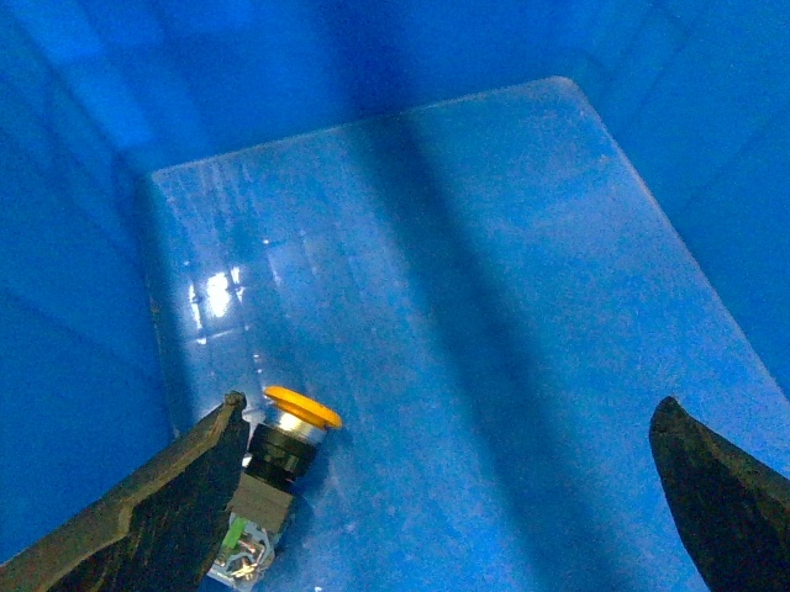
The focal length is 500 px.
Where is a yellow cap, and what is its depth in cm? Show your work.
Position in the image: (294, 403)
Edges: (266, 390), (341, 426)
Apparent size = √((341 − 266)² + (426 − 390)²) = 83 px
Actual size ≈ 3.7 cm
Depth = focal length × actual size / apparent size = 500 × 3.7 / 83 = 22.3 cm
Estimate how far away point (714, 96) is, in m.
0.246
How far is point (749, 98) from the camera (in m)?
0.228
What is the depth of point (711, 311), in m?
0.279
